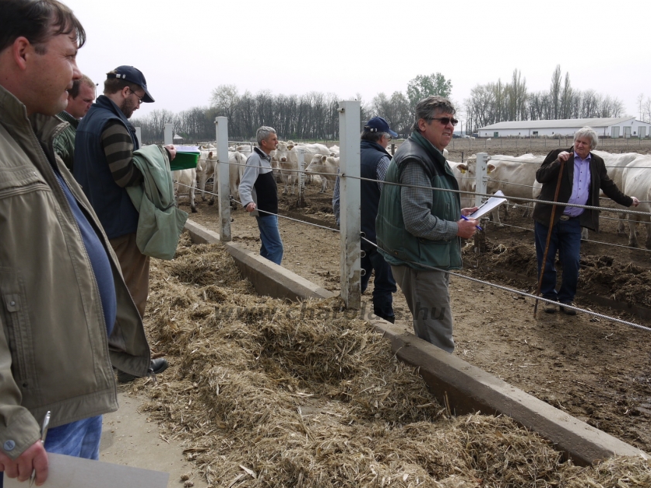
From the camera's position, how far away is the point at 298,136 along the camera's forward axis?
4965 cm

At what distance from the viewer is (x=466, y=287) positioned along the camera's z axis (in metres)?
6.93

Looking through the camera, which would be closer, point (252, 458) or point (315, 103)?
point (252, 458)

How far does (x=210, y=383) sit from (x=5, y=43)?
241 centimetres

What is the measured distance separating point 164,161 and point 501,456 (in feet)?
8.39

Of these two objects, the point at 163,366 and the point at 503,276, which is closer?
the point at 163,366

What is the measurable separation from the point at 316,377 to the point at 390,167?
1.39 meters

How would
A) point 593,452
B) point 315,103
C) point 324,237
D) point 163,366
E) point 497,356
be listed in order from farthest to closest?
1. point 315,103
2. point 324,237
3. point 497,356
4. point 163,366
5. point 593,452

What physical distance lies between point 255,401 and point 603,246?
8.09m

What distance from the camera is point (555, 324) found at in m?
5.61

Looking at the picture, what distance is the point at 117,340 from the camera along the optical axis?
1721 mm

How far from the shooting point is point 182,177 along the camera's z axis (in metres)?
14.0

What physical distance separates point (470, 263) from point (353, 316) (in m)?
4.85

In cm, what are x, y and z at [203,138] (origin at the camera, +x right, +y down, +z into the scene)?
(-1048, -912, 4855)

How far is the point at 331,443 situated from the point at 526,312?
4.01 metres

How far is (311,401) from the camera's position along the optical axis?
10.9 ft

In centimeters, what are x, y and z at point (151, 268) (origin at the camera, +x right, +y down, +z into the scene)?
(-182, 25, 592)

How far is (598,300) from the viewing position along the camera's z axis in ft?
21.3

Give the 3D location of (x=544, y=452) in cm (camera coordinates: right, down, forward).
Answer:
(96, 91, 247)

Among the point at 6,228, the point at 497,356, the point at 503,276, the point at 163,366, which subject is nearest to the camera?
the point at 6,228

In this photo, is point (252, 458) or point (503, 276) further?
point (503, 276)

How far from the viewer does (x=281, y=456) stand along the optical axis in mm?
2502

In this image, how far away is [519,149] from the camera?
39198 millimetres
